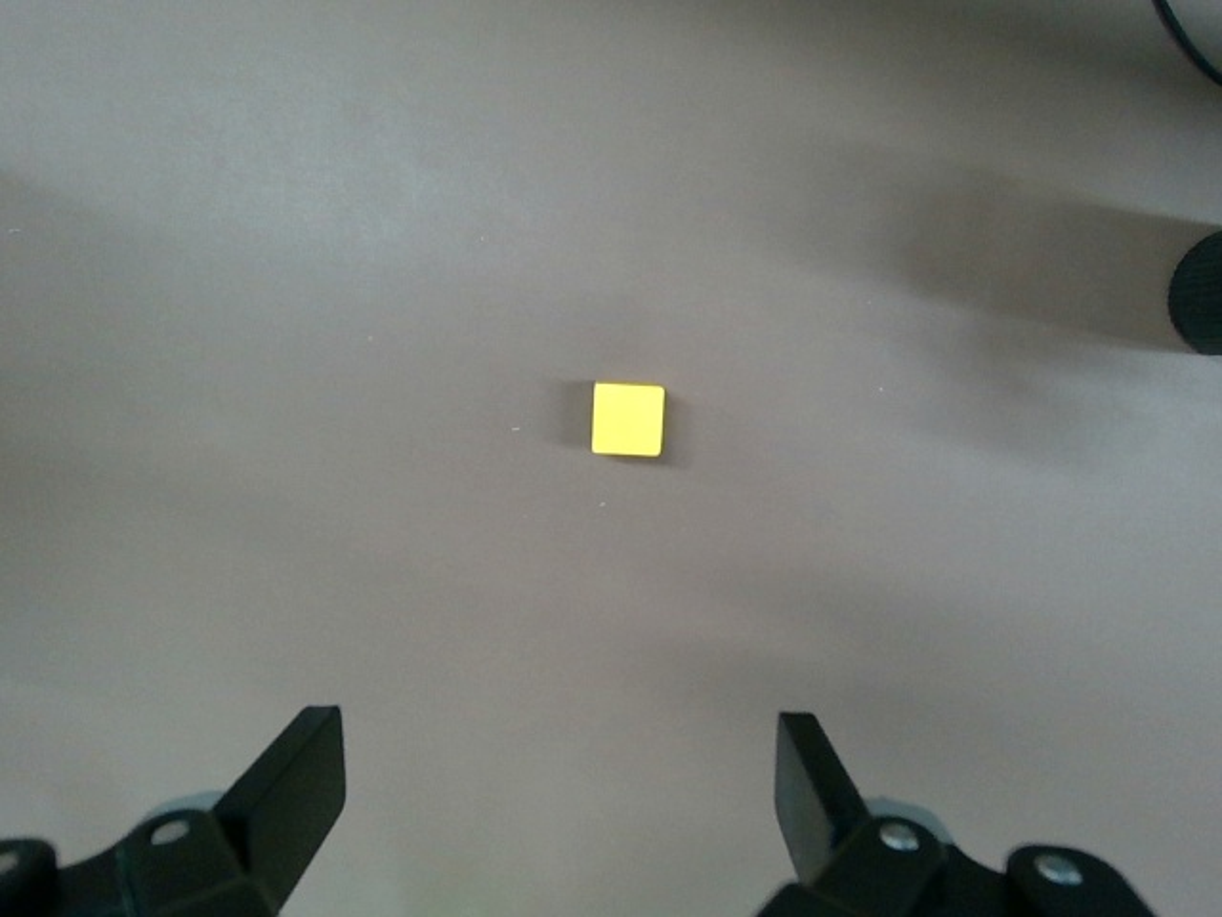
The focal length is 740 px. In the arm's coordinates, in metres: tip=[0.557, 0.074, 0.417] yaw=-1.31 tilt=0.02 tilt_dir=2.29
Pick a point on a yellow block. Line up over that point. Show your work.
Yellow block: at (631, 409)
Where the gripper would land: (605, 471)
Error right in the image: about 0.021 m
Error up in the image: about 0.051 m
Image right, in the arm's axes = (cos(yaw), sin(yaw)) = (cos(-1.31), sin(-1.31)) = (0.258, -0.966)
Image up, in the arm's axes = (-sin(yaw), cos(yaw)) = (0.966, 0.258)
Move = error right * image right + error up * image up = 0.021 * (0.258, -0.966) + 0.051 * (0.966, 0.258) = (0.055, -0.007) m
Goal = tip + move = (0.557, 0.074) + (0.055, -0.007) = (0.612, 0.067) m
Distance to move = sqrt(0.055^2 + (-0.007)^2) = 0.055 m
Lined up before moving (within 0.02 m)? 0.055 >= 0.02, so no
